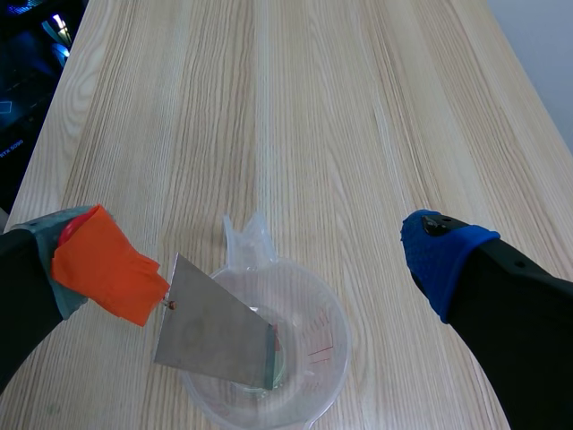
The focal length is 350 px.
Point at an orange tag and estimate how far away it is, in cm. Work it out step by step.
Pixel: (98, 264)
Opposite edges: (71, 236), (149, 311)
Apparent span = √((149 - 71)² + (311 - 236)²) = 108 px
True span ≈ 2.7 cm
Depth = focal length × true span / apparent span = 350 × 2.7 / 108 = 8.8 cm
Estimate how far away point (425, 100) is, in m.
0.429
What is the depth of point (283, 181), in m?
0.338
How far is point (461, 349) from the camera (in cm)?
28.6
